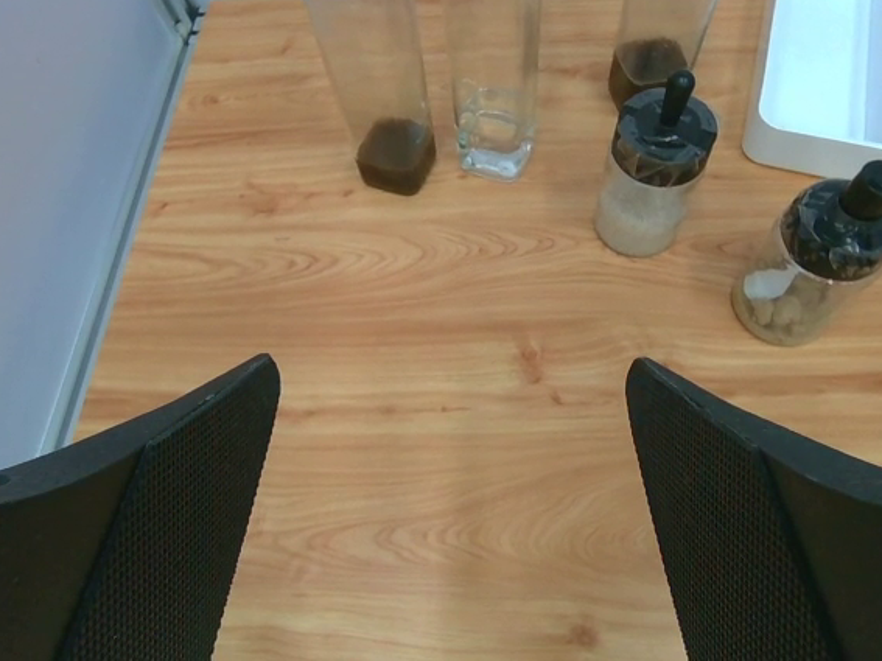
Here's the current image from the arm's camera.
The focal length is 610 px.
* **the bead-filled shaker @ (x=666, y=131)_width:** 59mm
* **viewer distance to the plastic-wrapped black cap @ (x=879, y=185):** 304mm
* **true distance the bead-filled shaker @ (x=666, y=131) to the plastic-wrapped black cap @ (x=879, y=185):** 118mm
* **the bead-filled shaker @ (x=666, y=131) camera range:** 371mm
